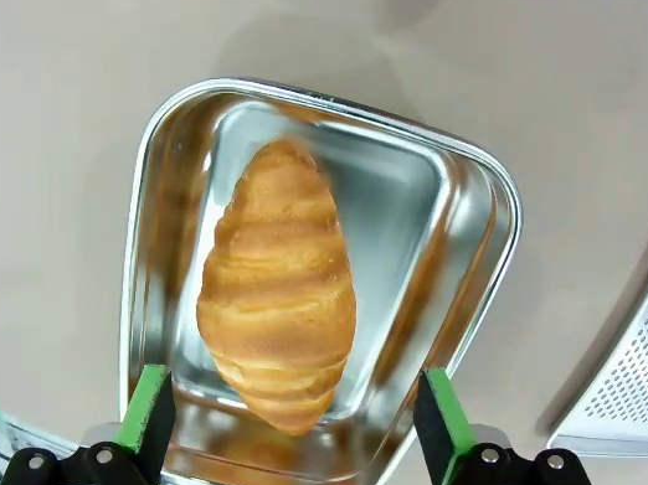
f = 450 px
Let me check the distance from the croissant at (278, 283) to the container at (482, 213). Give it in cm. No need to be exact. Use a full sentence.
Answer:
Taking depth into account, the croissant at (278, 283) and the container at (482, 213) are 8 cm apart.
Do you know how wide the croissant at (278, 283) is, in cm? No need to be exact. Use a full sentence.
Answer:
The span of the croissant at (278, 283) from edge to edge is 6 cm.
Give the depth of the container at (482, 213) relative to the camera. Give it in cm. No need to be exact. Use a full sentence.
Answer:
The container at (482, 213) sits 16 cm from the camera.
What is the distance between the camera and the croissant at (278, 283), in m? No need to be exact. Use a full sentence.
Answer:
Seen from the camera, the croissant at (278, 283) lies at a depth of 0.17 m.
